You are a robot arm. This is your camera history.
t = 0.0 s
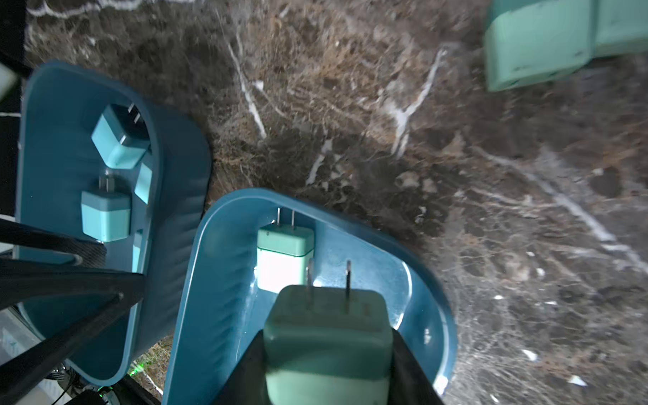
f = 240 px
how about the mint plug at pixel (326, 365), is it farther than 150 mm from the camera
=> No.
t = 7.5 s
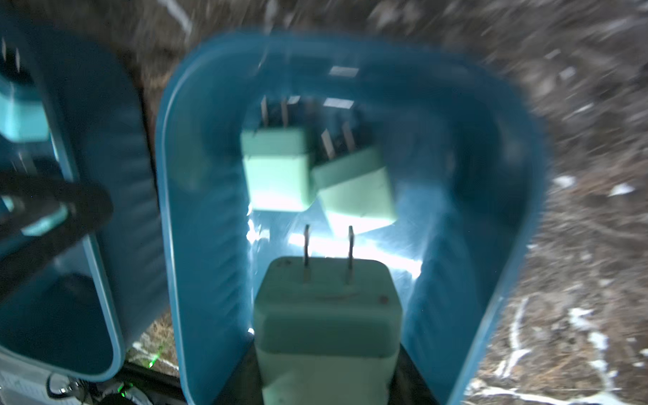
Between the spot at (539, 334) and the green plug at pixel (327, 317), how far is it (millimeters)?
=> 195
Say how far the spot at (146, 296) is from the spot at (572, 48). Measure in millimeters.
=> 304
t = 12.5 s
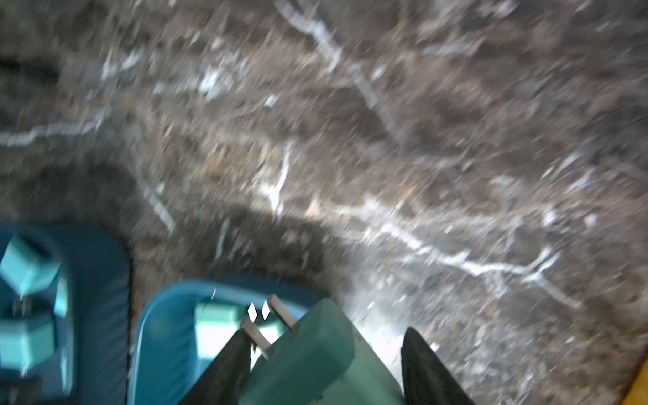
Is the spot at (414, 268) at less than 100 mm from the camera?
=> No.
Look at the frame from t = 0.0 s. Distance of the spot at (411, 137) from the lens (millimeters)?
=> 173
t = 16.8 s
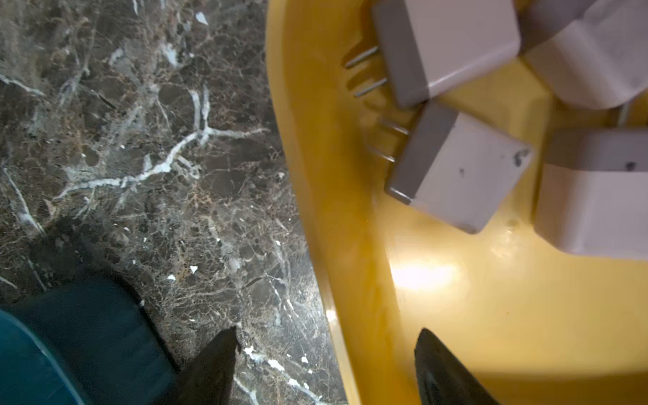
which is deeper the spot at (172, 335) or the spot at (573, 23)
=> spot at (172, 335)
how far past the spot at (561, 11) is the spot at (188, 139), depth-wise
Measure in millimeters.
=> 85
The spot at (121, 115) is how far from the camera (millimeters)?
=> 176
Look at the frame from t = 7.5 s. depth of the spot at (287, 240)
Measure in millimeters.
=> 193
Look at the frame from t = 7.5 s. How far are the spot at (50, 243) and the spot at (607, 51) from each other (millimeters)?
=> 256
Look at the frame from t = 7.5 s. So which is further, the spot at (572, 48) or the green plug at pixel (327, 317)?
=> spot at (572, 48)
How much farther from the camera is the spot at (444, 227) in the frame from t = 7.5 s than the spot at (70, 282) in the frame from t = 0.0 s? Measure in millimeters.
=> 51
